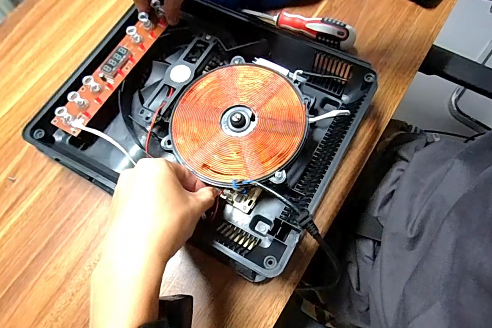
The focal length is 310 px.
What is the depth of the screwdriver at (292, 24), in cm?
43.5
